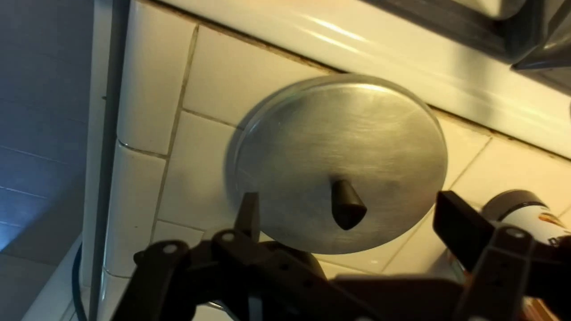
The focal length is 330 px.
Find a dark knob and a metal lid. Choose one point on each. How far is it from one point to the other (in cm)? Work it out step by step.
Dark knob: pixel (346, 205), depth ≈ 19.7 cm
Metal lid: pixel (339, 133), depth ≈ 20.9 cm
Offset across the image ≈ 4.4 cm
Depth offset = 20.9 - 19.7 = 1.2 cm
Distance = √(offset across the image² + depth offset²) = √(4.4² + 1.2²) = 4.6 cm
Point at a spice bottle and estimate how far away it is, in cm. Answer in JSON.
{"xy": [522, 207], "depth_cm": 25.7}
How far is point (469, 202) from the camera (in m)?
0.278
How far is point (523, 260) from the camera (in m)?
0.093
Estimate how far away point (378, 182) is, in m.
0.229
